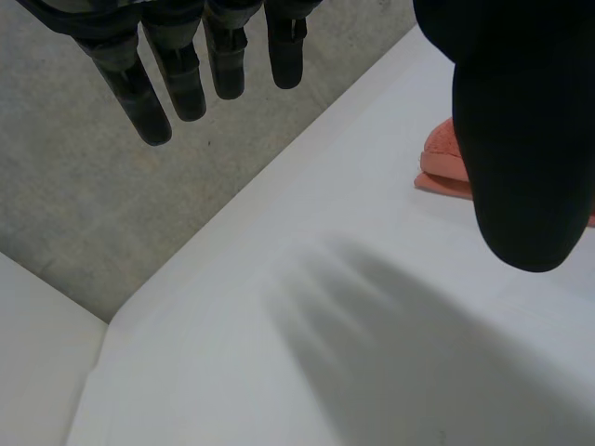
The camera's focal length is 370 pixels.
the point at (x=79, y=103)/the point at (x=349, y=32) farther from lens - the point at (x=349, y=32)
viewer distance to the point at (x=396, y=302) - 222 mm
the point at (x=230, y=334) observed depth - 325 mm
